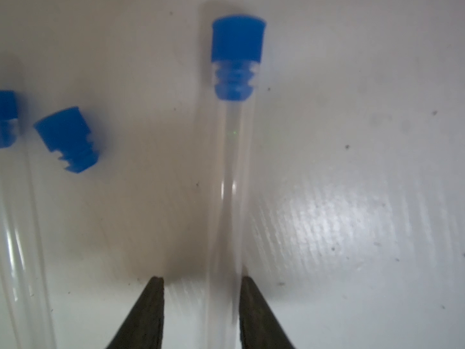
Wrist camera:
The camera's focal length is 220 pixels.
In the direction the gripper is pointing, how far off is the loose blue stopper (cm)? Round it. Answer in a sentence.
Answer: In the pointing direction, the distance still to close between the jaws and the loose blue stopper is 1 cm.
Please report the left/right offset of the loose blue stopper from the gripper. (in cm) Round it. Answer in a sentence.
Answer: Measured left/right from the fingertips, the loose blue stopper sits 5 cm left.
